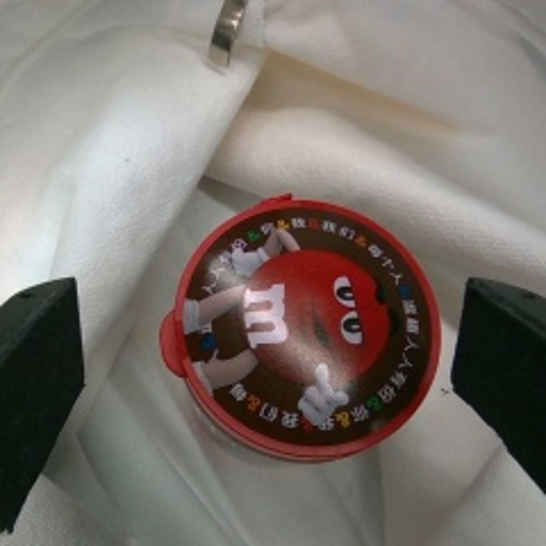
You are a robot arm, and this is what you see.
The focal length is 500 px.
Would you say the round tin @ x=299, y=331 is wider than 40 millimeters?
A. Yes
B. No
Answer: A
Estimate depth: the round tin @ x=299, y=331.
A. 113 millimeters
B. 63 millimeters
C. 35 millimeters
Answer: A
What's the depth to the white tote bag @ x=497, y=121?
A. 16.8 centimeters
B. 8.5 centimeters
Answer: A
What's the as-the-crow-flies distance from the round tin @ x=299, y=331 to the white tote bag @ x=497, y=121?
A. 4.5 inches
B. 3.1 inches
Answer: A
